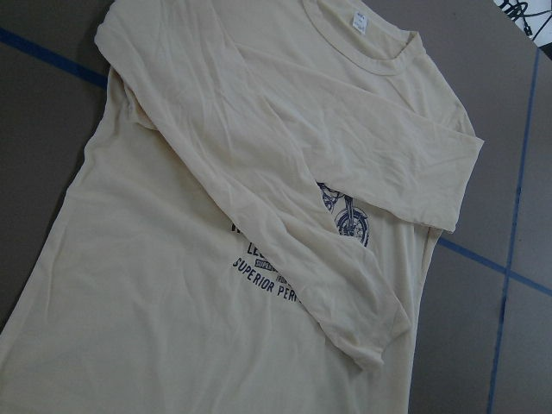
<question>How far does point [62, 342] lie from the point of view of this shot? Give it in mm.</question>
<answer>Roughly 292 mm.</answer>
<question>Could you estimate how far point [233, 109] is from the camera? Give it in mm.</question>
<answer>About 374 mm.</answer>
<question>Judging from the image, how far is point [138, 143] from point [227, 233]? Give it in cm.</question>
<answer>Estimated: 10.9 cm.</answer>
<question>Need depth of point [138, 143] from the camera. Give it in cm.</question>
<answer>That's 32.8 cm.</answer>
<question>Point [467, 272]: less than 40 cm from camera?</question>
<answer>No</answer>
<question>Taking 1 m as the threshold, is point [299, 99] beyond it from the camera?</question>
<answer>No</answer>
